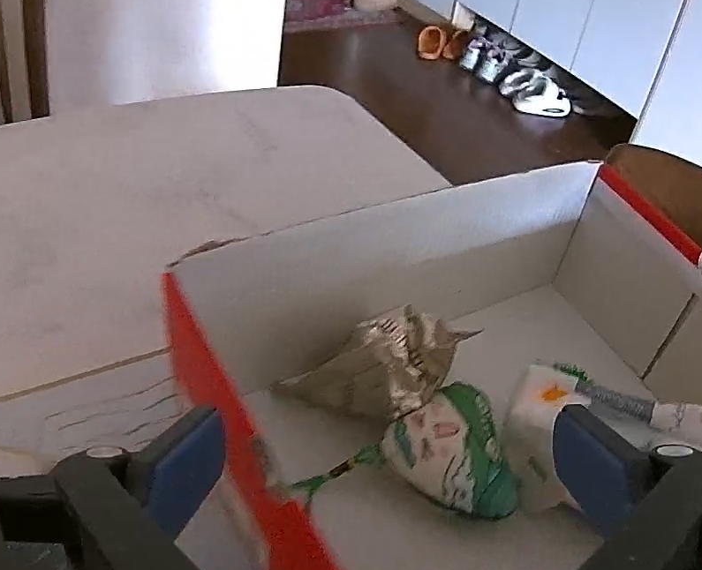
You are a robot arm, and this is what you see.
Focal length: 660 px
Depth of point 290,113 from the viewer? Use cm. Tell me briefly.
In this image, the depth of point 290,113 is roughly 59.6 cm.

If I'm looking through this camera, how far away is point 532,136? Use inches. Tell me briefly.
Point 532,136 appears at a camera distance of 85.5 in.

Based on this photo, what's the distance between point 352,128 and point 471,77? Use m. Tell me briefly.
The distance separating point 352,128 and point 471,77 is roughly 2.017 m.

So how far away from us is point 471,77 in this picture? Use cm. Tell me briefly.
From where the picture was taken, point 471,77 is about 244.2 cm away.

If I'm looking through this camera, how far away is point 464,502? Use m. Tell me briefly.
From the lens, point 464,502 is about 0.304 m away.

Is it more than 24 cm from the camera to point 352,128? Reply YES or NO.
YES.

